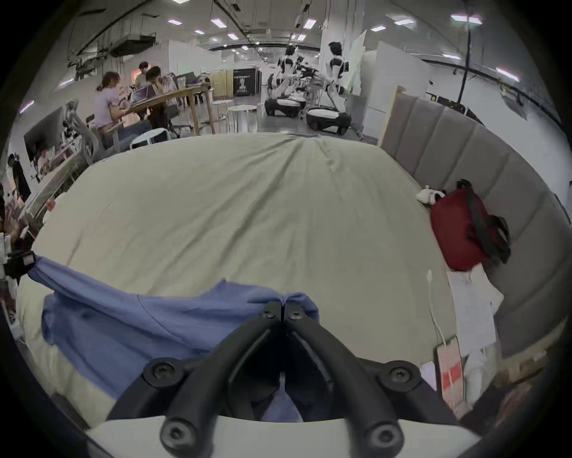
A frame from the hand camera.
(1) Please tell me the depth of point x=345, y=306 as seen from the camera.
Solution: About 23.6 cm
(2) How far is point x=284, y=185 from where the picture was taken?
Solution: About 42.7 cm
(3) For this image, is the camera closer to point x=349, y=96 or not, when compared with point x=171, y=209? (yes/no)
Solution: No
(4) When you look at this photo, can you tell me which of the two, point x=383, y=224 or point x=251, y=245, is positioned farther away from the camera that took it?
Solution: Point x=383, y=224
